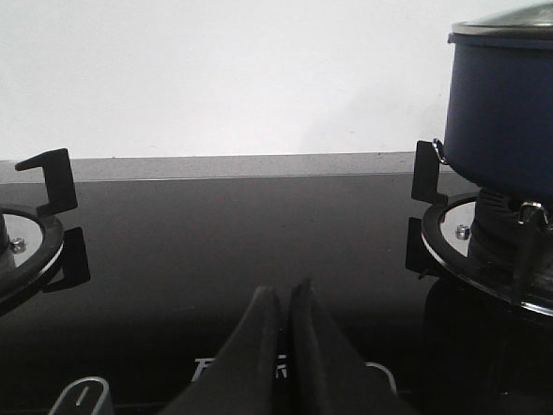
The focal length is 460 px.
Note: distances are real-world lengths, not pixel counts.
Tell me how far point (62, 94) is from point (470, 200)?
43.9cm

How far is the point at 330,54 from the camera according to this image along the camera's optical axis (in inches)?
20.21

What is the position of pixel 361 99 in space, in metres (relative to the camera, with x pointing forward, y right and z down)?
(0.535, 0.100, -0.126)

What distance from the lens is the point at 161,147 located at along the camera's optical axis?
552 millimetres

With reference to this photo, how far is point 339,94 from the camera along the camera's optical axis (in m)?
0.531

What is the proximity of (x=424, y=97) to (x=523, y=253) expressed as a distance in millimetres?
325

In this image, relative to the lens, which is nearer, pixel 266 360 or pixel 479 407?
pixel 266 360

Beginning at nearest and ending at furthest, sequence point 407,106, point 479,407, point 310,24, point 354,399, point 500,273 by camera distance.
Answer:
1. point 354,399
2. point 479,407
3. point 500,273
4. point 310,24
5. point 407,106

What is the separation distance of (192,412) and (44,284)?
281mm

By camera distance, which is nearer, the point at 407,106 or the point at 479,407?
the point at 479,407

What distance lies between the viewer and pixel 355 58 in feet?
1.691

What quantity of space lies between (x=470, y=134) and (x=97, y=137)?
0.423 metres

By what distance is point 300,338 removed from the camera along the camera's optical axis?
9.1cm

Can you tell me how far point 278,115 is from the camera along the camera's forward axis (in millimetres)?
539

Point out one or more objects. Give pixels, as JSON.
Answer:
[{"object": "glass lid", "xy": [532, 21]}]

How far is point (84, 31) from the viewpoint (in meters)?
0.493

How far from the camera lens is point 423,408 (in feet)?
0.685

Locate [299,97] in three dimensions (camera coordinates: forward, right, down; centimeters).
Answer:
(53.1, 2.7, -12.8)
